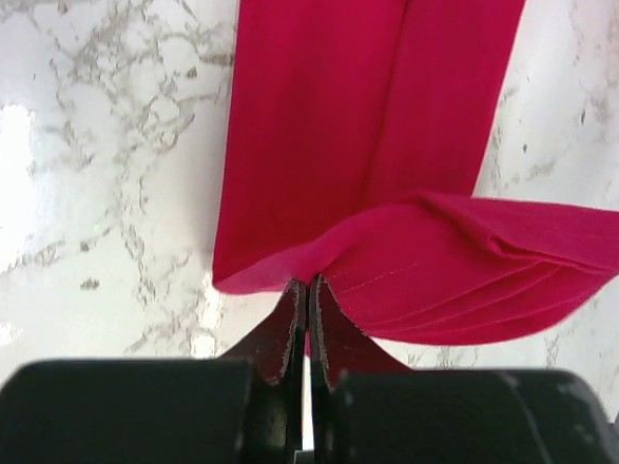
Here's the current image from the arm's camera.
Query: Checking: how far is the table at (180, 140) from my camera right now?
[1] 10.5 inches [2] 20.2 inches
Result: [1]
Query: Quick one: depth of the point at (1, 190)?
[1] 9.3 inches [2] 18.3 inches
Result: [1]
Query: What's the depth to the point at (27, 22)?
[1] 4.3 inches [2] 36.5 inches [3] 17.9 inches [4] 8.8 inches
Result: [4]
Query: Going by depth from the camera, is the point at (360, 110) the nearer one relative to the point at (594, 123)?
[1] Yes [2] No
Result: [1]
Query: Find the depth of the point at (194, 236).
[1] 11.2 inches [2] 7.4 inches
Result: [1]
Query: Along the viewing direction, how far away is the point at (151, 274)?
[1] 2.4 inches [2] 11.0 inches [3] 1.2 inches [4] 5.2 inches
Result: [2]
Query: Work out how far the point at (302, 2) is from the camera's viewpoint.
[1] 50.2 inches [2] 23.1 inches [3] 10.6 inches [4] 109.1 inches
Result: [3]
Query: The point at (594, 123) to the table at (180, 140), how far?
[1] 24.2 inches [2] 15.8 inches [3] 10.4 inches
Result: [2]
